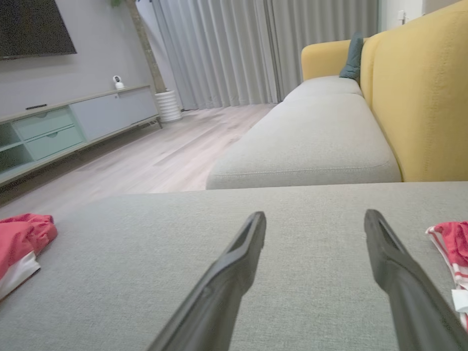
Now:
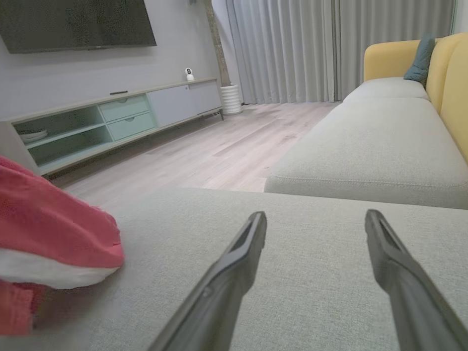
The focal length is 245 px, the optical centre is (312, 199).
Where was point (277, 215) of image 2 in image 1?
[212, 206]
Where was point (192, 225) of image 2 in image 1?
[125, 227]
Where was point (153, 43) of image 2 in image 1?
[73, 51]
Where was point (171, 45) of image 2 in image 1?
[93, 52]
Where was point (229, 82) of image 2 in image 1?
[164, 88]
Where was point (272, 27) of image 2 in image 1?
[205, 30]
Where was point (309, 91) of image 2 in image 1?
[252, 94]
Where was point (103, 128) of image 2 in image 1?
[20, 147]
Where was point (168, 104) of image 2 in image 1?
[96, 115]
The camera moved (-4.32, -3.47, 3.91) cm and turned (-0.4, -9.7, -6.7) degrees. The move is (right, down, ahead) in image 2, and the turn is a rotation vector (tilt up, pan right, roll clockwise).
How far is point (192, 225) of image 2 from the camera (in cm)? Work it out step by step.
In image 1: (125, 227)
Lens distortion: small
With the camera's turn undone = (125, 227) rotated by (0.4, 9.7, 6.7) degrees = (182, 205)
Parallax in y = 205 - 225 = -20 px
Pixels from centre = 205 - 199 = 6 px
Depth = (focal length * move down - pixels from centre * move ahead) / parallax = (245 * (-3.47) - 6 * 3.91) / (-20) = (-850.15 - 23.46) / (-20) = -873.61 / (-20) = 43.7 cm
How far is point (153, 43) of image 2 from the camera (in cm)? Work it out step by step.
In image 1: (73, 51)
Lens distortion: too large to triangulate
Depth ≈ 241.4 cm
